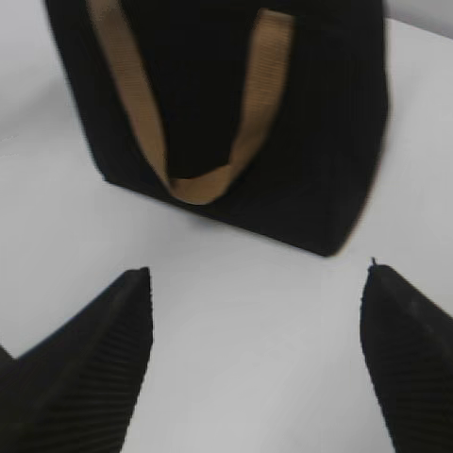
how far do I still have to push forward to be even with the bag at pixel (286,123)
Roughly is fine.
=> About 20 cm
